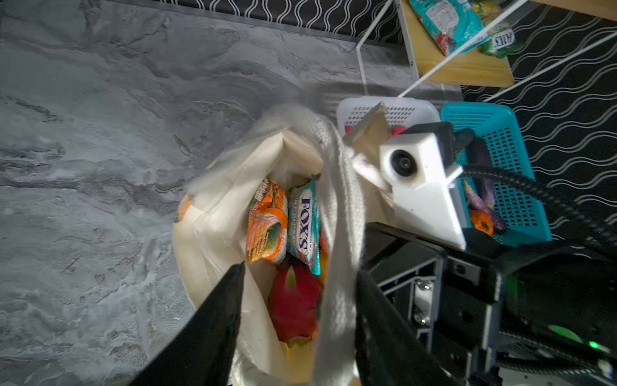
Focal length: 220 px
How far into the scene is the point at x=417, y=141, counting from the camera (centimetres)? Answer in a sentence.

From the lens, the point at x=417, y=141 is about 14.0cm away.

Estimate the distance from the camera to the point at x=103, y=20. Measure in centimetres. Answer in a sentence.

Seen from the camera, the point at x=103, y=20 lies at a depth of 47.0cm.

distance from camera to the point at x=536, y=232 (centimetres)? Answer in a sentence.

The point at x=536, y=232 sits 54.9cm from the camera.

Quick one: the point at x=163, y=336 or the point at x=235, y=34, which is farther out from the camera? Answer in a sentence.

Of the pair the point at x=235, y=34 and the point at x=163, y=336, the one farther out is the point at x=235, y=34.

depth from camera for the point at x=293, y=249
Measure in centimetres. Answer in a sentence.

In this image, the depth of the point at x=293, y=249 is roughly 29.0cm.

